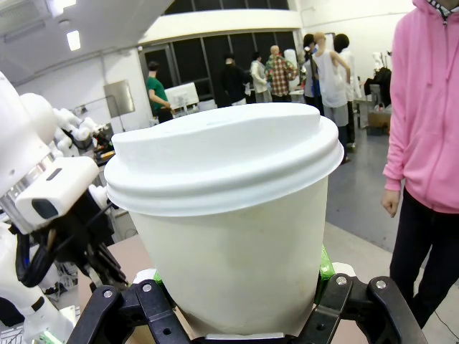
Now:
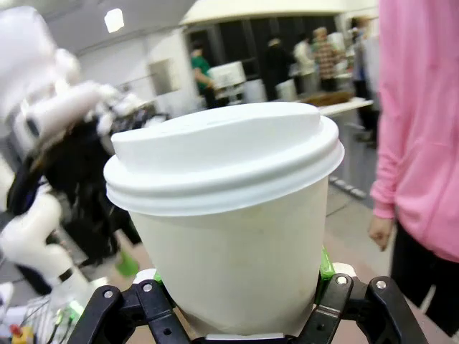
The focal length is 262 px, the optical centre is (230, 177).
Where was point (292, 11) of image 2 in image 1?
[247, 30]
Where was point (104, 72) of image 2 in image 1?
[61, 94]
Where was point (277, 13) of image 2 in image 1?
[234, 31]
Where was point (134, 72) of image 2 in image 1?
[91, 94]
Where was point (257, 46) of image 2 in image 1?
[210, 66]
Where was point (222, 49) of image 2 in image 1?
[176, 70]
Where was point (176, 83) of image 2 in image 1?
[132, 104]
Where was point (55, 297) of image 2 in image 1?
[28, 327]
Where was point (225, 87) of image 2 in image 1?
[179, 108]
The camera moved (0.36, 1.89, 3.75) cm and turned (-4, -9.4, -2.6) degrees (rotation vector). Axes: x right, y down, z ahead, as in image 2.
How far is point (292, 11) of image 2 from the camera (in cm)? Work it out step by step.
Same point in image 1: (247, 30)
Lens distortion: too large to triangulate
Estimated depth ≈ 562.6 cm
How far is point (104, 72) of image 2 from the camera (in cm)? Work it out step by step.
Same point in image 1: (61, 94)
Lens distortion: too large to triangulate
Estimated depth ≈ 518.1 cm
